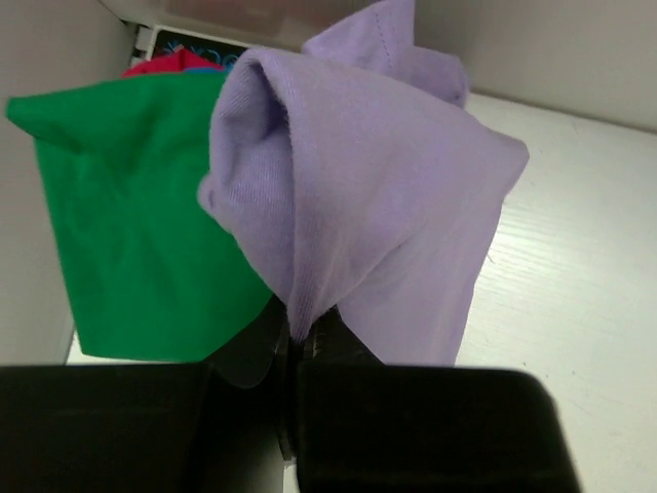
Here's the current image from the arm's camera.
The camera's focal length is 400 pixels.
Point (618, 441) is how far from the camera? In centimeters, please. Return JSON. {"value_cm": 30.9}
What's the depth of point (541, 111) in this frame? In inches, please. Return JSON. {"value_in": 12.7}
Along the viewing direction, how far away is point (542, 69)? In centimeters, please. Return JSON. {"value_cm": 28.3}
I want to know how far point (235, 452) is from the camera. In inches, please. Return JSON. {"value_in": 2.0}
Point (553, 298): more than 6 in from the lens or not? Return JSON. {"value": true}
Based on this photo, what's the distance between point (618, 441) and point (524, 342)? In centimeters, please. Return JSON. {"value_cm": 10.1}
